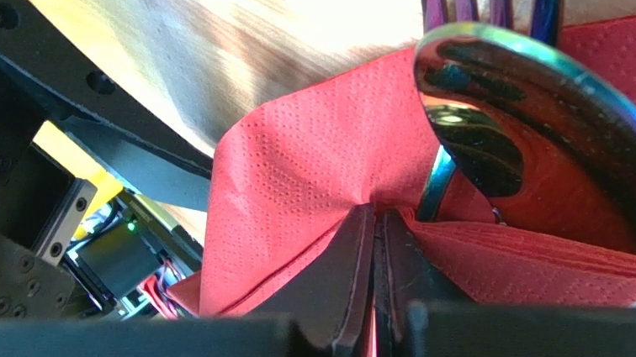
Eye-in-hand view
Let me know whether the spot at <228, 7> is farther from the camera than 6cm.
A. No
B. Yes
B
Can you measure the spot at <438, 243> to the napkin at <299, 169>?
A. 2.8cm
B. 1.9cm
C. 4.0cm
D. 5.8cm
C
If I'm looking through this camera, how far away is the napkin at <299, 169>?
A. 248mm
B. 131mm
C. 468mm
B
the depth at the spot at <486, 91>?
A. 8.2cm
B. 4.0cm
A
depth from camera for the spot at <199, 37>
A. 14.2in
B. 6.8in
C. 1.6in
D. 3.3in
B
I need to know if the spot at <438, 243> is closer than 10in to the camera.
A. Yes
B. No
A
